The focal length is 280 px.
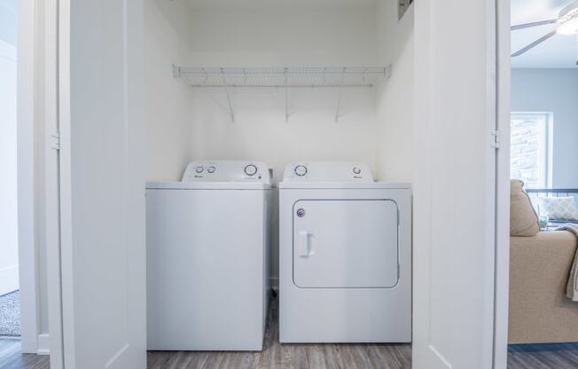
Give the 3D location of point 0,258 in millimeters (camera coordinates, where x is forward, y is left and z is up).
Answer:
(2242, 2279, -585)

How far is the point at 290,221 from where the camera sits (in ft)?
5.10

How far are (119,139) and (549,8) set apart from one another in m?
3.70

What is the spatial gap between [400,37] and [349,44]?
616 mm

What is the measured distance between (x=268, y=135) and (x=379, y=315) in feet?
5.06

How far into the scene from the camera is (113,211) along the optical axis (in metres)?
1.08

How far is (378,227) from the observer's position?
1.56 meters

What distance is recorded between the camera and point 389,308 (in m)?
1.56

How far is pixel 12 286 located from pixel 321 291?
256 centimetres

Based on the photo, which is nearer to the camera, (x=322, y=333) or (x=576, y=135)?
(x=322, y=333)

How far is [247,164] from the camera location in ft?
7.10

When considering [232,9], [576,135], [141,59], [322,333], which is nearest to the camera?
[141,59]

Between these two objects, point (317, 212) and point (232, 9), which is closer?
point (317, 212)

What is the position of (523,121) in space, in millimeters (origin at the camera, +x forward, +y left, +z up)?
(4254, -3513, 936)

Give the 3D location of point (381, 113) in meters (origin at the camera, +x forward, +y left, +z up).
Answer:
(2.20, -0.72, 0.55)

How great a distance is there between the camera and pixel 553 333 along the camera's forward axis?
1442 mm

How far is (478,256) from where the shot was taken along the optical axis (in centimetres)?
91

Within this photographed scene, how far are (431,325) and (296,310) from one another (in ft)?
2.21

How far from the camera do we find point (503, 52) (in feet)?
2.81

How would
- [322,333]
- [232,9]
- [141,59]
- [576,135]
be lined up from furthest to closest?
[576,135] > [232,9] > [322,333] > [141,59]

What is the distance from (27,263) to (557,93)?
616 cm

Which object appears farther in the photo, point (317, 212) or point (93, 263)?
point (317, 212)

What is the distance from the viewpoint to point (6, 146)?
7.53 feet
